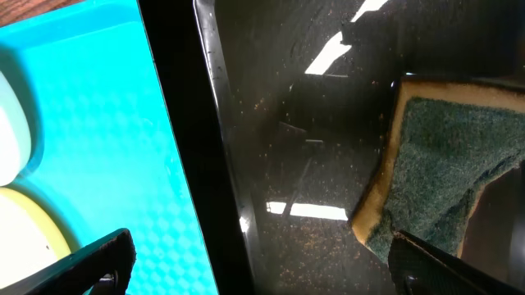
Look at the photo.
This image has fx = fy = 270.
Operator: What's the forward offset of the sponge at (456, 139) from the fingertips along the tool axis?
(1) 0.3 inches (2) 1.1 inches (3) 0.6 inches
Robot: 2
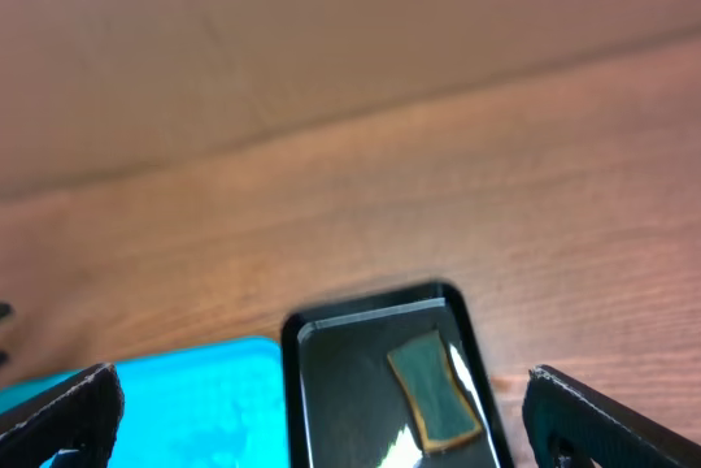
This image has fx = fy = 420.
Operator: What's the forward offset of the black tray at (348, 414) from the fingertips along the tool axis?
(1) 9.1 inches (2) 14.6 inches (3) 23.4 inches (4) 37.4 inches
Robot: 1
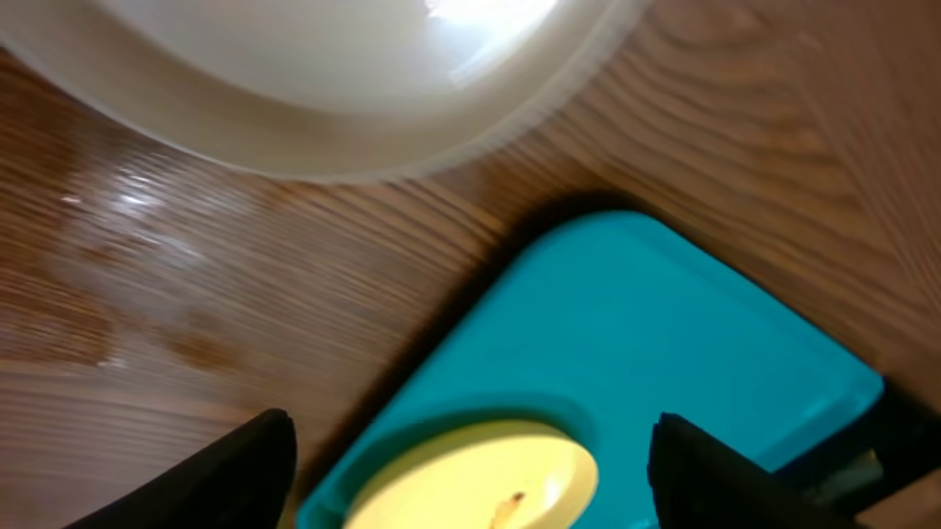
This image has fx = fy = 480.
Operator: What's the forward offset of the white plate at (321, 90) from the fingertips along the tool axis?
(1) 5.6 inches (2) 3.7 inches
Robot: 2
